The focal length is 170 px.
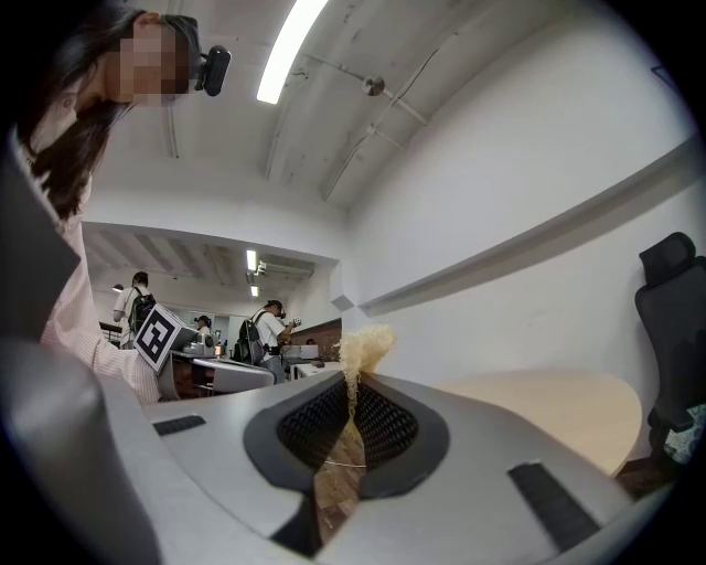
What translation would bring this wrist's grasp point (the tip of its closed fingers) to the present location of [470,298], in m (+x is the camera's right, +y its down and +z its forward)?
(0.738, 0.029, 0.824)

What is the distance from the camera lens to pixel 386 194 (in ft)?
5.300

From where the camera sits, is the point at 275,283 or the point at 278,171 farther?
the point at 275,283

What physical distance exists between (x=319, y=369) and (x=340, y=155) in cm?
248.0

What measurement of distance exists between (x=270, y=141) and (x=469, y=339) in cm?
274.7

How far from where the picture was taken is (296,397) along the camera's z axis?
7.1 cm

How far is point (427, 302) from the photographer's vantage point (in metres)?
1.223

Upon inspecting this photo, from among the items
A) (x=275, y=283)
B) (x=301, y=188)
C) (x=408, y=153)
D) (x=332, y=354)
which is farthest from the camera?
(x=275, y=283)

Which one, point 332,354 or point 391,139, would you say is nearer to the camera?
point 391,139

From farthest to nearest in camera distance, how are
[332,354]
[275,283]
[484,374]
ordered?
[275,283]
[332,354]
[484,374]

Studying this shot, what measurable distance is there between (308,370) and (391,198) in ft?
6.223

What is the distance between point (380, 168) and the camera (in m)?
1.771

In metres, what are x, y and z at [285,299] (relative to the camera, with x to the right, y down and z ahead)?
(-2.457, 0.501, 5.626)

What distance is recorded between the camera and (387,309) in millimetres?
1612

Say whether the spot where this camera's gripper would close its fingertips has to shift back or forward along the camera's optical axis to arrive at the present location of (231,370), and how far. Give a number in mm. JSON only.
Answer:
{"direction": "forward", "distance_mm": 40}

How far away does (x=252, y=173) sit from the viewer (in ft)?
5.775

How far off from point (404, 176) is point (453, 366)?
1662mm

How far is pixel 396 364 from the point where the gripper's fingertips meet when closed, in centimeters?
151.5

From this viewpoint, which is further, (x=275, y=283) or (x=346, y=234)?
(x=275, y=283)

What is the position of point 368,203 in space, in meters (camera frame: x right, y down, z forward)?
(0.172, -0.993, 1.899)

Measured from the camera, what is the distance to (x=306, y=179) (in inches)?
81.36

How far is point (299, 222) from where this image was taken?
193.1cm

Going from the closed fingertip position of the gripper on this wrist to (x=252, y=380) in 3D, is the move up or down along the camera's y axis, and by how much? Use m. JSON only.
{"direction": "down", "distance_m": 0.053}

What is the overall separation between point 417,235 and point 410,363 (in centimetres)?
103.8

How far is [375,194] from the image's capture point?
1.802m

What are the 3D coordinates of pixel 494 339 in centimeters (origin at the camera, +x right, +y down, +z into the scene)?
(79.8, 30.7, 76.3)

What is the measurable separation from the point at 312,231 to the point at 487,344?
2037mm
